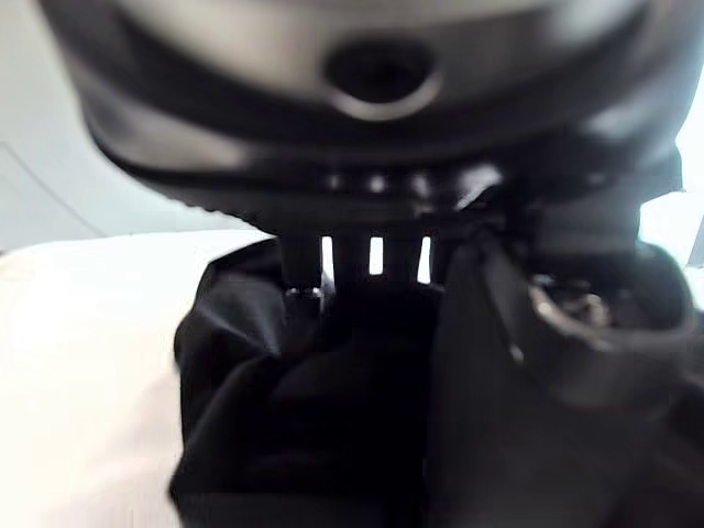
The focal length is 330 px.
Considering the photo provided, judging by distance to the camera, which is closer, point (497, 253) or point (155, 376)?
point (497, 253)

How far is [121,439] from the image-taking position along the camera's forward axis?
0.427 ft

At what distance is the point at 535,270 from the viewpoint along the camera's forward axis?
47 millimetres

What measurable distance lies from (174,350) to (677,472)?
18.9 cm

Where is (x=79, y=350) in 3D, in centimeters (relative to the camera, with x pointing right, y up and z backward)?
(-14.1, -3.4, -16.0)

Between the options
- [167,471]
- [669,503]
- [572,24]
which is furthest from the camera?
[167,471]

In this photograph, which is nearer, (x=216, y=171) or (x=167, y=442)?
(x=216, y=171)

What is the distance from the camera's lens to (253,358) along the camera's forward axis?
0.077 meters

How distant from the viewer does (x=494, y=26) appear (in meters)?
0.034

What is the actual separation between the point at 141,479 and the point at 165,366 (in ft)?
0.159

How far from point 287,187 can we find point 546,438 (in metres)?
0.049

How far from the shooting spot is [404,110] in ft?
0.133

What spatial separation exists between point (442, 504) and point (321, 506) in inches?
1.08

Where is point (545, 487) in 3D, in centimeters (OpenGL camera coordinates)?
(2.4, -2.8, -4.5)

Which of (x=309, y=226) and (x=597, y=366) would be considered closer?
(x=597, y=366)

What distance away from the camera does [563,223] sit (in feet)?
0.154

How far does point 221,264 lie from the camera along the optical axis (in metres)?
0.109

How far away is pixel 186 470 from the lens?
0.065 metres

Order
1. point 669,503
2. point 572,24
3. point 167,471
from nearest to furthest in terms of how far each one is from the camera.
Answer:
1. point 572,24
2. point 669,503
3. point 167,471

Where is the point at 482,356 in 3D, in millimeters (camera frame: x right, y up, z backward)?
(16, -11, -46)

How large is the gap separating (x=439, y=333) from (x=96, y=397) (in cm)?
16.4

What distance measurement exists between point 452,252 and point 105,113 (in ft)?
0.236

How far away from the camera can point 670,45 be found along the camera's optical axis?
3.6 centimetres
